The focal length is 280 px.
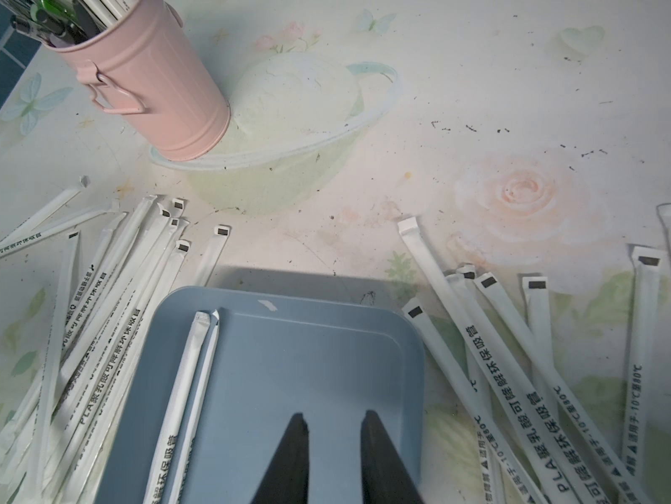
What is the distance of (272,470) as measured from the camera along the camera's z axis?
68 mm

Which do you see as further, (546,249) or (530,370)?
(546,249)

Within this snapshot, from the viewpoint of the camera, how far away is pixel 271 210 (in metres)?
0.265

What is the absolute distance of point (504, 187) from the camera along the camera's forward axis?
235 millimetres

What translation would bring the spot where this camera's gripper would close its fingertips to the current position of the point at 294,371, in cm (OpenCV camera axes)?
(-2.8, 2.9, 11.3)

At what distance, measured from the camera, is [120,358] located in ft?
0.779

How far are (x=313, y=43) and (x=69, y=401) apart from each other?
413 millimetres

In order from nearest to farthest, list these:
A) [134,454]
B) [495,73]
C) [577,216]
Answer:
[134,454]
[577,216]
[495,73]

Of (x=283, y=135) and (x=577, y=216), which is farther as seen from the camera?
(x=283, y=135)

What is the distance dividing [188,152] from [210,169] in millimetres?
30

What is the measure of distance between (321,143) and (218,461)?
264mm

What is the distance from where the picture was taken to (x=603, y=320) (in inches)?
7.51

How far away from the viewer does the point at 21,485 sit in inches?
8.39

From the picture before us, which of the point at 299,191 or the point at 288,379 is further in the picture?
the point at 299,191

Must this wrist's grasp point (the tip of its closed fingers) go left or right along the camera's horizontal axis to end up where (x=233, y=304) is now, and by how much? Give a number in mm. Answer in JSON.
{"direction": "left", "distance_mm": 76}

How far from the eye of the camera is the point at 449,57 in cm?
29.4

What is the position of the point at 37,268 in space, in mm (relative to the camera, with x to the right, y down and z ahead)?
(-318, 16, 290)

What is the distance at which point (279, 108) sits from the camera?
0.309 meters

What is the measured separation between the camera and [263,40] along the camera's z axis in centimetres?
35.3

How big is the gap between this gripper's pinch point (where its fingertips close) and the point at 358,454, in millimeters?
115

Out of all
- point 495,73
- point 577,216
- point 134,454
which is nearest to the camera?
point 134,454

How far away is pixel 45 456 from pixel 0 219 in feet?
0.902

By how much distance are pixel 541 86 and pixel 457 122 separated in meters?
0.078

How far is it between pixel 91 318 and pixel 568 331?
388 mm

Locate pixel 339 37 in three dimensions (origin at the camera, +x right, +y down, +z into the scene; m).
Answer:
(0.003, -0.230, 0.333)

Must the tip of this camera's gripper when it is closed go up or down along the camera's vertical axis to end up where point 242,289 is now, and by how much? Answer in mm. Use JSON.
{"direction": "up", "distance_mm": 23}

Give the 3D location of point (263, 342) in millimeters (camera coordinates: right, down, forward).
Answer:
(-57, 66, 217)
